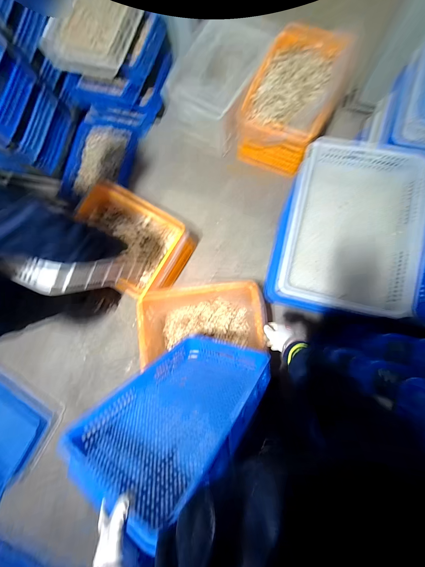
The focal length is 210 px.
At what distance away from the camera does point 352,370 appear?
628 millimetres

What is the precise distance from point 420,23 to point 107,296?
6.397ft

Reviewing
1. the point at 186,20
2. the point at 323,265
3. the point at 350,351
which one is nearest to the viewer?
the point at 350,351

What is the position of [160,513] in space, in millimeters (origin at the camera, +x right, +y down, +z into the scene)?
(-118, 517, 483)

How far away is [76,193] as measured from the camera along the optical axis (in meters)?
1.586

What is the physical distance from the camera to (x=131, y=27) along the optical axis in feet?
3.752

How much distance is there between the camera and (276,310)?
1.324 metres

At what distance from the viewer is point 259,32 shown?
1263 millimetres

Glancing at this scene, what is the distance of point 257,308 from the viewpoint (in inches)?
39.26

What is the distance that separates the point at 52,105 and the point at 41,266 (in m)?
1.397

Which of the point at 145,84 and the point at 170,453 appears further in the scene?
the point at 145,84

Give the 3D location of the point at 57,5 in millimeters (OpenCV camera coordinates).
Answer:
(-826, -1478, 1144)

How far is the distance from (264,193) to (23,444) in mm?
2165

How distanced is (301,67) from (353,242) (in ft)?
3.485

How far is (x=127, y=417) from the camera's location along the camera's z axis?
0.738 meters

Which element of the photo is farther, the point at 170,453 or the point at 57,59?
the point at 57,59

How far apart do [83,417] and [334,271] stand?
0.984 m

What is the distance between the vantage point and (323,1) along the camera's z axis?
109.3 cm

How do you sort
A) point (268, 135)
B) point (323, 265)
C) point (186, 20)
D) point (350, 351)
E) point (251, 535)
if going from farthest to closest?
point (186, 20), point (268, 135), point (323, 265), point (350, 351), point (251, 535)

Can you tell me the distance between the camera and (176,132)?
1.577m

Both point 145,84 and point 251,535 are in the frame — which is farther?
point 145,84

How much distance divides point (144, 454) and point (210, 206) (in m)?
1.379

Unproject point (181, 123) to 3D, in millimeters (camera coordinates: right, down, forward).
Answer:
(-221, -1151, 1540)
